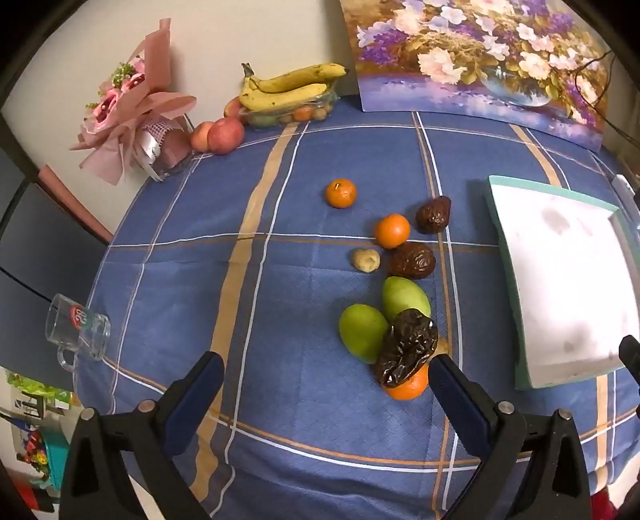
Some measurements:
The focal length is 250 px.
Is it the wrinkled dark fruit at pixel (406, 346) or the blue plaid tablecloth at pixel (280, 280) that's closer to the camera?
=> the wrinkled dark fruit
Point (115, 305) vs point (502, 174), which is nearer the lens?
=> point (502, 174)
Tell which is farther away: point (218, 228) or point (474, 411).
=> point (218, 228)
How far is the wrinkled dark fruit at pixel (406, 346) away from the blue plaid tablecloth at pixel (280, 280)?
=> 15.0 cm
